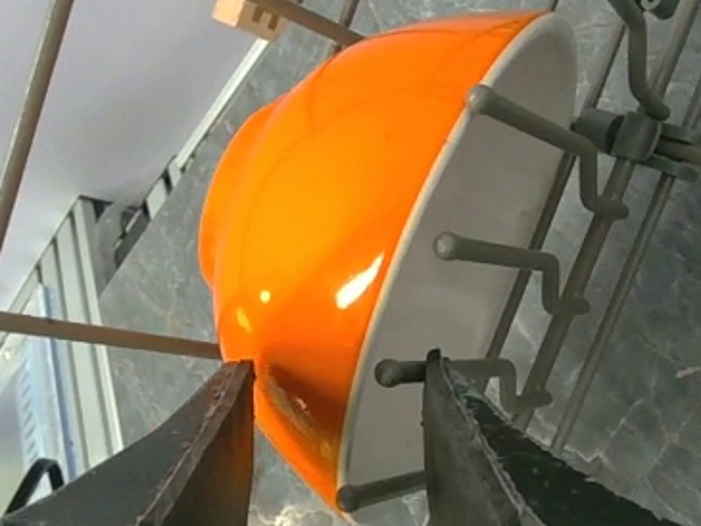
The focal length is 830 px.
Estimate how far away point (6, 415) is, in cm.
60.6
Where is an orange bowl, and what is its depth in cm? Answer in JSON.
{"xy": [363, 169], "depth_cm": 14.3}
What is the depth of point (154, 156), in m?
0.55
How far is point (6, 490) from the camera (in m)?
0.58
